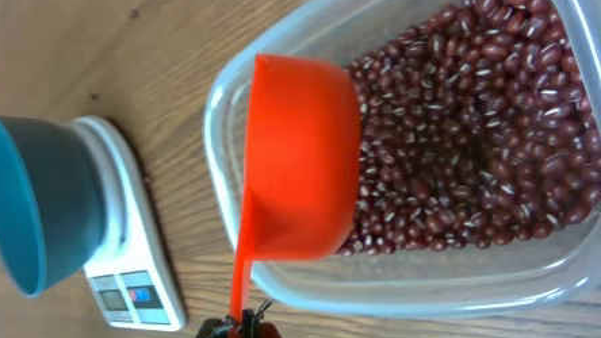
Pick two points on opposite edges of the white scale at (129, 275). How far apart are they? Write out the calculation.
True size ~ 21.4 cm
Opposite edges: (80, 118), (146, 329)
Size in pixels = sqrt((146 - 80)**2 + (329 - 118)**2) = 221 px
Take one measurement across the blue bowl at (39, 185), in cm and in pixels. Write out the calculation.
True size ~ 13.6 cm
Opposite edges: (19, 118), (64, 276)
Size in pixels = sqrt((64 - 19)**2 + (276 - 118)**2) = 164 px
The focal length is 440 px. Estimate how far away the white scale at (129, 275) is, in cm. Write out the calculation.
Distance from the camera = focal length * true size / size in pixels = 440 * 21.4 / 221 = 42.6 cm
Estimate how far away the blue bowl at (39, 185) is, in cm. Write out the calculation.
Distance from the camera = focal length * true size / size in pixels = 440 * 13.6 / 164 = 36.5 cm
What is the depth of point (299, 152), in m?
0.10
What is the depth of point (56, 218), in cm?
34.2
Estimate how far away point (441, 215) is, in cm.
17.9
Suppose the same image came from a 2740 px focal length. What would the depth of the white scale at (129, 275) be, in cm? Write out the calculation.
Distance from the camera = focal length * true size / size in pixels = 2740 * 21.4 / 221 = 265.3 cm
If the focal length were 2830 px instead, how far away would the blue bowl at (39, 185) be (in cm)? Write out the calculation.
Distance from the camera = focal length * true size / size in pixels = 2830 * 13.6 / 164 = 234.7 cm
